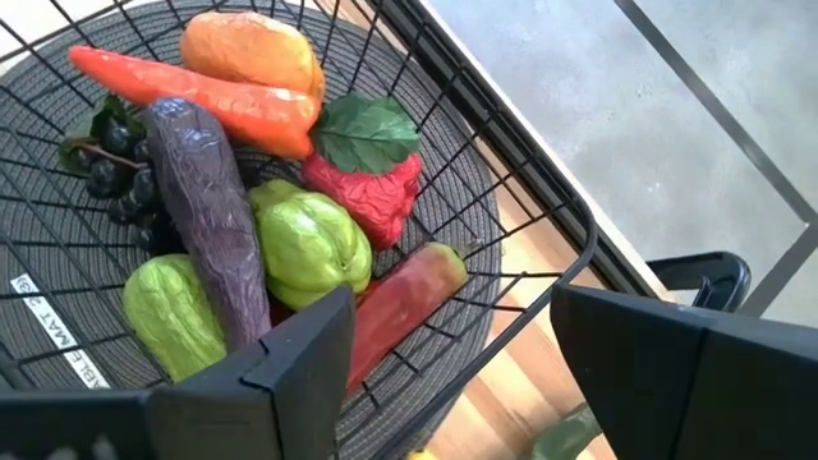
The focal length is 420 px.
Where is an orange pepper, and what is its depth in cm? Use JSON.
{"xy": [249, 53], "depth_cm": 25.1}
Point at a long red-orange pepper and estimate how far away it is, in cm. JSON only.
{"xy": [193, 90], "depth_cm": 23.7}
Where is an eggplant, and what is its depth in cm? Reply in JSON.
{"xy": [206, 206], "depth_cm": 20.7}
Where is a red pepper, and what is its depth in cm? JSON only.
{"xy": [372, 185], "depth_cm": 24.9}
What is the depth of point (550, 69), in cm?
142.7
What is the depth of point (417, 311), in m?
0.246
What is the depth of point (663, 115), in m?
1.501
